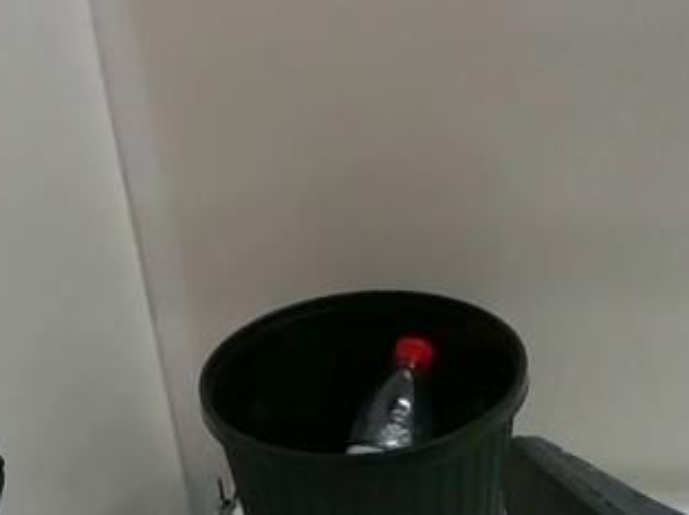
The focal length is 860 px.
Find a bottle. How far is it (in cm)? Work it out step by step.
Position in the image: (395, 421)
Edges: (376, 391), (427, 416)
Size in the image = √((427 − 376)² + (416 − 391)²) = 57 px
Actual size ≈ 4.6 cm
Depth = focal length × actual size ÷ size in the image = 860 × 4.6 ÷ 57 = 69.4 cm
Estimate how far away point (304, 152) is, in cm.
76.5
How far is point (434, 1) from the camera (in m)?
0.682
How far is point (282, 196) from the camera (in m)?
0.790
